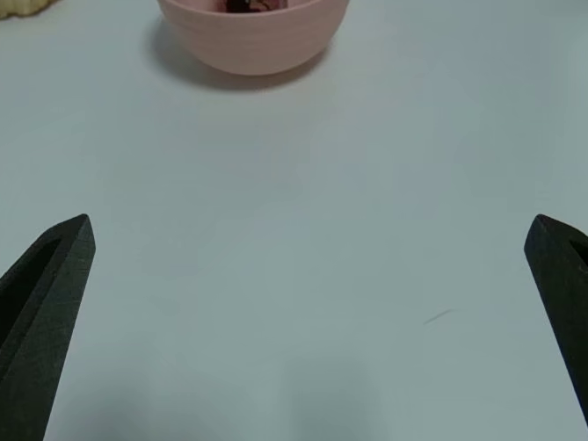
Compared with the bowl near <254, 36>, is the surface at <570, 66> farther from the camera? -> yep
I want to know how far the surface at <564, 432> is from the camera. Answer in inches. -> about 10.2 inches
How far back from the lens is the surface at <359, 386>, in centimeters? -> about 27.6 centimeters
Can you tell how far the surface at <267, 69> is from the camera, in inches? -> about 16.0 inches
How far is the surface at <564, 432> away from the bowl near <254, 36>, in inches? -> about 11.1 inches
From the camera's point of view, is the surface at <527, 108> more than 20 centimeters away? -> yep
